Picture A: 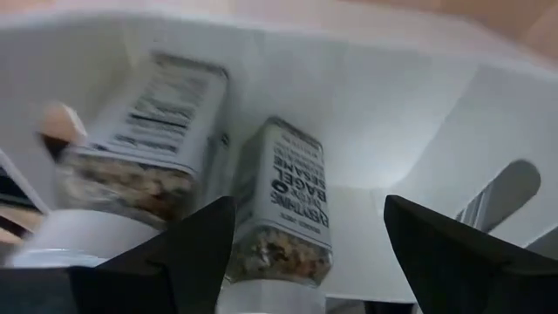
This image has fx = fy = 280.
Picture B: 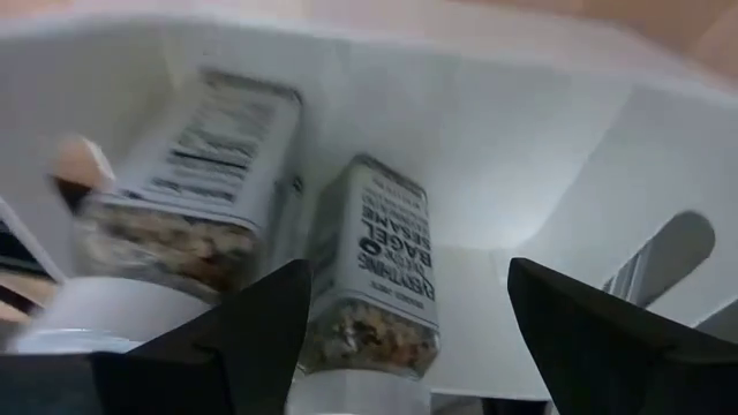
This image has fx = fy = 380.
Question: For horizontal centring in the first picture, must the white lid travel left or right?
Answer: Right

